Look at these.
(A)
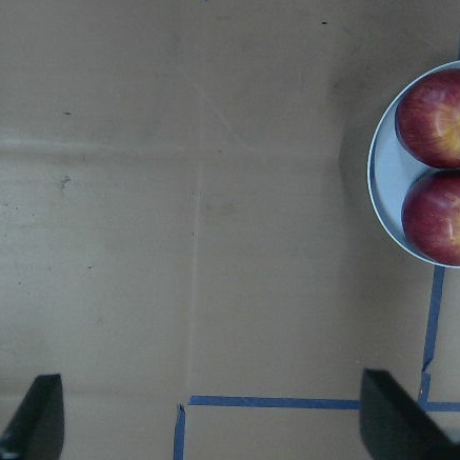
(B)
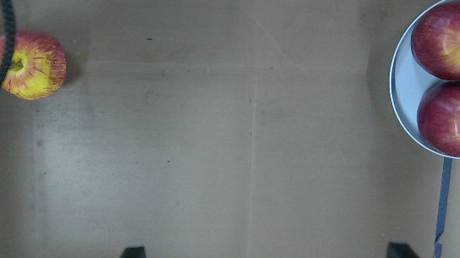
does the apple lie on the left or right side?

Right.

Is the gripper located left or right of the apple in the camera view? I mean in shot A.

Left.

